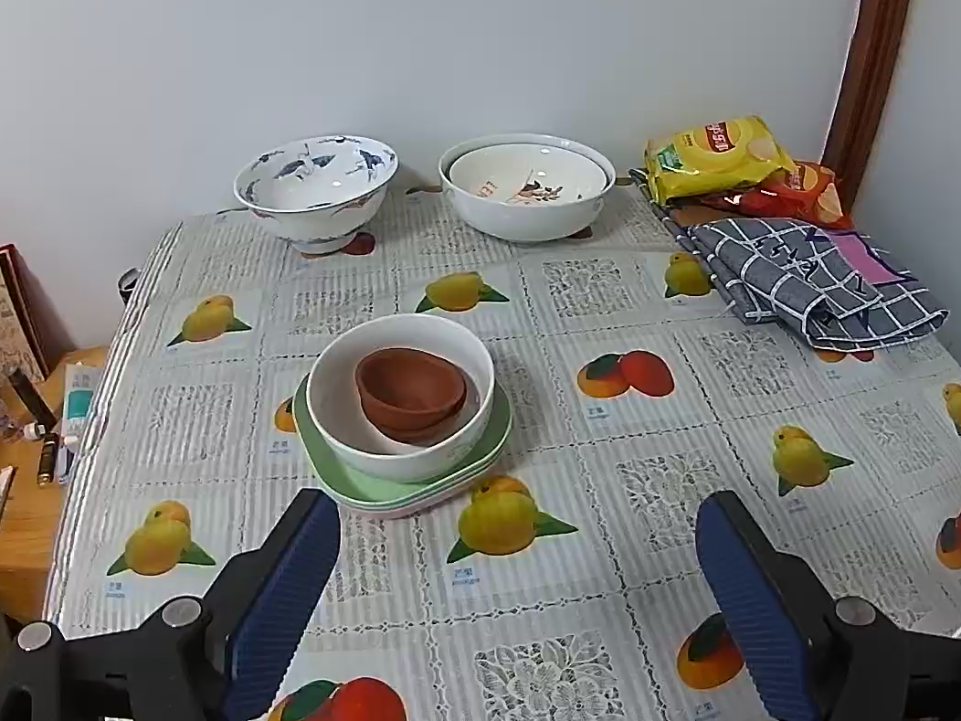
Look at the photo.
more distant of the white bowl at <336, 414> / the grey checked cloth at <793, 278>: grey checked cloth
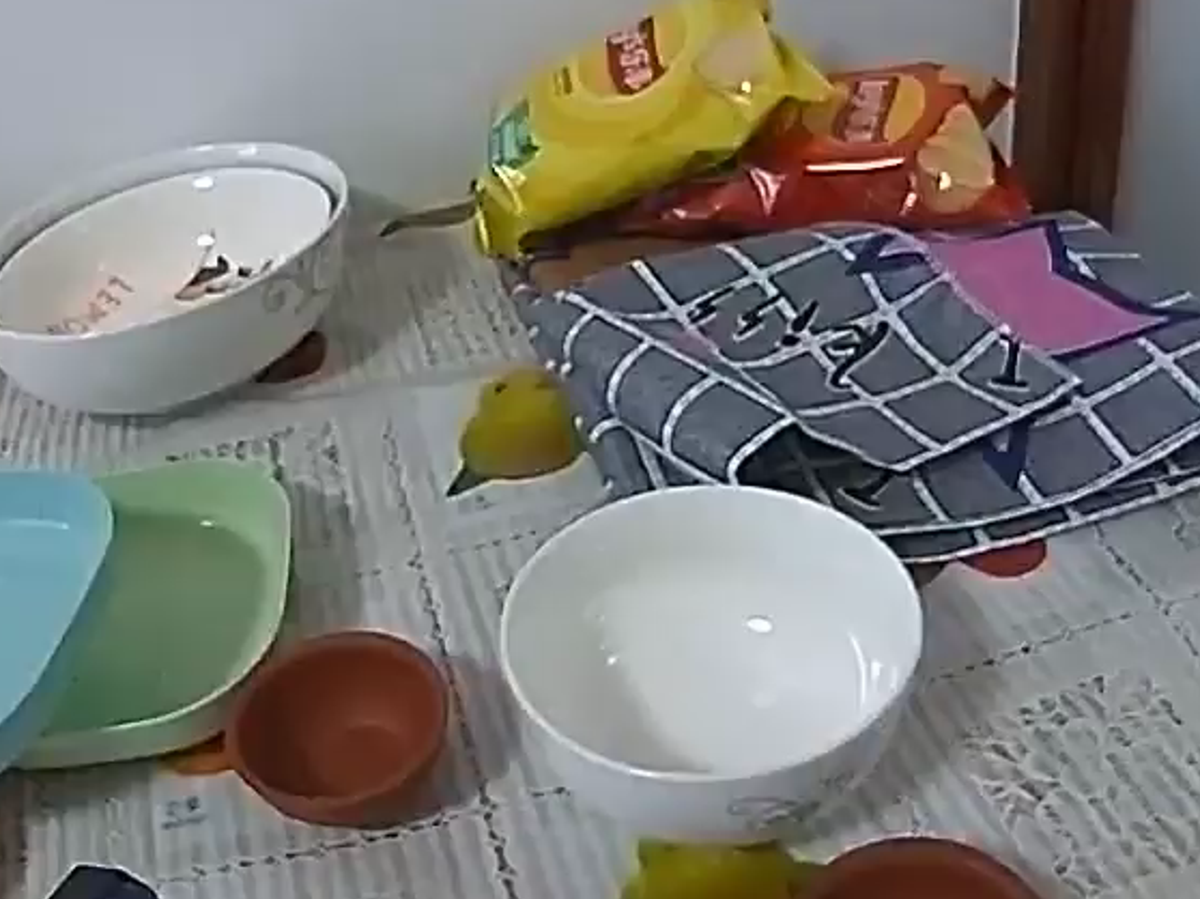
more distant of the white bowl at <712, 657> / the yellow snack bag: yellow snack bag
